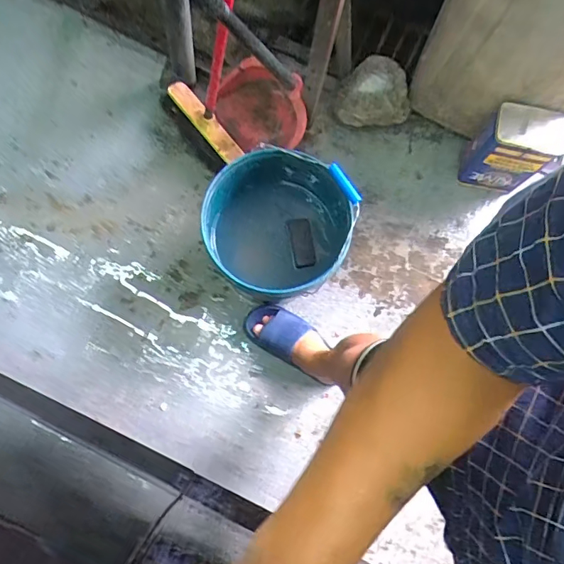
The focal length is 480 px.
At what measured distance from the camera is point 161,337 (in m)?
1.240

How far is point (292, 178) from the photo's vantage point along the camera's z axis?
1.074m

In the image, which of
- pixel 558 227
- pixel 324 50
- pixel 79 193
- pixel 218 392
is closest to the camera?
pixel 558 227

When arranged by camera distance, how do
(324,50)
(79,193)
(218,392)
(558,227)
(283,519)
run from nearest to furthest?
(558,227) → (283,519) → (324,50) → (218,392) → (79,193)

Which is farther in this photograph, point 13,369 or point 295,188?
point 13,369

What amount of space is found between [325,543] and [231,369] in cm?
91.8

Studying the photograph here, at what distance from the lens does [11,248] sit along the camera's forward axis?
128.1 cm

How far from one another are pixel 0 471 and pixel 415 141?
1.234 meters

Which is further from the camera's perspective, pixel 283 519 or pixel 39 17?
pixel 39 17

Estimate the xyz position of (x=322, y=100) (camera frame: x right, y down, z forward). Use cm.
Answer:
(11.3, -51.1, 134.1)

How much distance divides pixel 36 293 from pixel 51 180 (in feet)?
1.058

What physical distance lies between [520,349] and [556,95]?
3.554 ft

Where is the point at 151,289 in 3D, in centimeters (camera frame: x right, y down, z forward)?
(-34.7, 2.0, 126.8)

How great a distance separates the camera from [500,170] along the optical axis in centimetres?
125.6

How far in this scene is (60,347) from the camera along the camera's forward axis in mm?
1236

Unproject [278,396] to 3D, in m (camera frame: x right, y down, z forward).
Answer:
(-0.008, 0.290, 1.214)

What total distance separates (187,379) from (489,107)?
107.3 centimetres

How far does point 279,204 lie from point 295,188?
0.081m

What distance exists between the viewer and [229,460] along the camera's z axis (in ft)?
3.915

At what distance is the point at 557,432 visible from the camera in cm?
38.7

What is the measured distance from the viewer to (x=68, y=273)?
127.8 cm

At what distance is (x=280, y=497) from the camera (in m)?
1.177

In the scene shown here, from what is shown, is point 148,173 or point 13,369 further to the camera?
point 148,173
